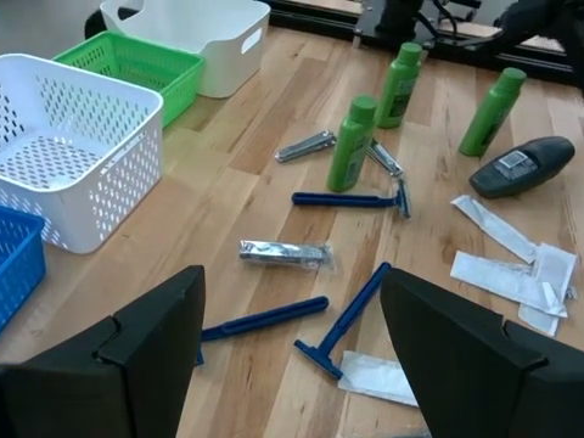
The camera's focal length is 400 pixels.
1. If you measured from the camera, would the spot at pixel 217,170 or the silvery tube near 282,254 be closer? Answer in a sentence.
It looks like the silvery tube near 282,254 is nearer.
2. If you measured from the camera, would the spot at pixel 494,246 or the spot at pixel 1,315 be closer? Answer in a sentence.
It looks like the spot at pixel 1,315 is nearer.
3. If you measured from the camera, would the spot at pixel 550,343 or the spot at pixel 89,51 be closer? Answer in a sentence.
It looks like the spot at pixel 550,343 is nearer.
